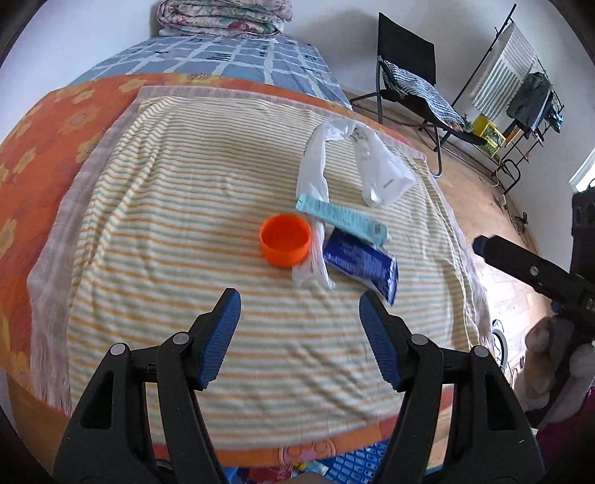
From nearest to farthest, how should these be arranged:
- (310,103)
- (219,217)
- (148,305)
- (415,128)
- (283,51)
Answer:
1. (148,305)
2. (219,217)
3. (310,103)
4. (283,51)
5. (415,128)

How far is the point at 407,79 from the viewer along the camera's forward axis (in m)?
0.983

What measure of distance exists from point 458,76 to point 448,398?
2.208 m

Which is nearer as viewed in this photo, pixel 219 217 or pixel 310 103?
pixel 219 217

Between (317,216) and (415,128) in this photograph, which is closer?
(317,216)

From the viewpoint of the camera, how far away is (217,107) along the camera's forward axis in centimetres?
31.6

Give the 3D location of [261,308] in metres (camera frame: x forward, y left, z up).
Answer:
(0.186, 0.031, -0.062)

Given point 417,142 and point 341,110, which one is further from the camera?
point 417,142

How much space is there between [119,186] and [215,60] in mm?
641

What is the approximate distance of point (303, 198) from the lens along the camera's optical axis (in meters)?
0.240

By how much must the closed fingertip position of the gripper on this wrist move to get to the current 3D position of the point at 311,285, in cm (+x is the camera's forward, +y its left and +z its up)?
(8.1, -1.2, -1.3)

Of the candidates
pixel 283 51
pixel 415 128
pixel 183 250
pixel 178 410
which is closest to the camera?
pixel 178 410

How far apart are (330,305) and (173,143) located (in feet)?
0.878

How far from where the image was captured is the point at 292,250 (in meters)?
0.208

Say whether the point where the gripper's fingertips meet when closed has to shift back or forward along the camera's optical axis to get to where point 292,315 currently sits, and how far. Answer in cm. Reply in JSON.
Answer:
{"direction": "forward", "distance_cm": 6.0}

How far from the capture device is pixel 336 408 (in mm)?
158

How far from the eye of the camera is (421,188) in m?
0.394

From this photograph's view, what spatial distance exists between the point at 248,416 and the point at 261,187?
0.755 ft

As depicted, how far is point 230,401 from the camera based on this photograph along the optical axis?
0.138 metres

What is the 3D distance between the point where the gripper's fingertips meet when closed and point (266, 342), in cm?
7.2

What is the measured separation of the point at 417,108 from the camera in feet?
2.703

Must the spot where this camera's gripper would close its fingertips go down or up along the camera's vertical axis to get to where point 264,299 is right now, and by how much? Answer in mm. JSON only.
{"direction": "down", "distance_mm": 21}

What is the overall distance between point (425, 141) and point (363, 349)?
1831mm

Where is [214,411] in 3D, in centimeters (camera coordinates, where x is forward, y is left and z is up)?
(12.9, 6.5, -13.6)

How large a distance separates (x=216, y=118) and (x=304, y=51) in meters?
1.068

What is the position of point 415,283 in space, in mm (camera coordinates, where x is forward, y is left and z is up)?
(260, -149, -62)

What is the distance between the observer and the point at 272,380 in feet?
0.516
